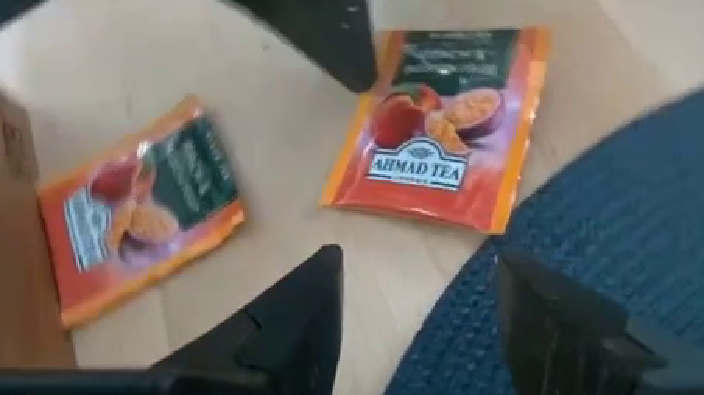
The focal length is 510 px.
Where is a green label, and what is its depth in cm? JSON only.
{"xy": [457, 61], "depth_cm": 17.9}
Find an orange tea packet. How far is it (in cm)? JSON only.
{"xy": [432, 153], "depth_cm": 16.6}
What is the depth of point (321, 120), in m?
0.190
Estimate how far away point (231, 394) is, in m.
0.050
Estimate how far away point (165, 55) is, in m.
0.222
